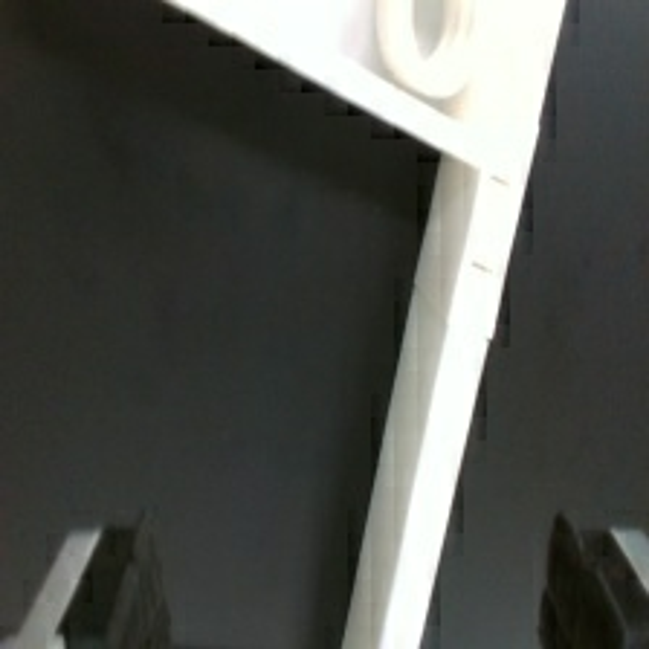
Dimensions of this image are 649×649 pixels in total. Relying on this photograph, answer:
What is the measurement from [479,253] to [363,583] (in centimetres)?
10.6

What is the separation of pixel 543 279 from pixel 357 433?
0.338 feet

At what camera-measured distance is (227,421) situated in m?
0.198

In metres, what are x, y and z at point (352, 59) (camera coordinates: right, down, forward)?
(0.009, -0.057, 0.178)

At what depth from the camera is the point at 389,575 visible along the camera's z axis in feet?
0.669

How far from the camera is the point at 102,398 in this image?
0.181 metres

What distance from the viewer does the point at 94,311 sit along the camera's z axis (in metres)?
0.174

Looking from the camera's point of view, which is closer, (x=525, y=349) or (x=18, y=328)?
(x=18, y=328)

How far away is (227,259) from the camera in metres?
0.184

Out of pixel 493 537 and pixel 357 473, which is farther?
pixel 493 537

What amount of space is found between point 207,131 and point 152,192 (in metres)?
0.024

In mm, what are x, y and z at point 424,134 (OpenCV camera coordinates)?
(34, -37, 164)

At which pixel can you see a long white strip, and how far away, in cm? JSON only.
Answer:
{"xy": [436, 378], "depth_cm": 18.7}

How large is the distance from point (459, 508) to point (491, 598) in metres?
0.045

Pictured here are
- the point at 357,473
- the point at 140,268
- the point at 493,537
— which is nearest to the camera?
the point at 140,268

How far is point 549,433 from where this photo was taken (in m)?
0.251

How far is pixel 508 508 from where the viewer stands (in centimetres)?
25.4

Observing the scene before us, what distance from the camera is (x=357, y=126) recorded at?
0.189 m
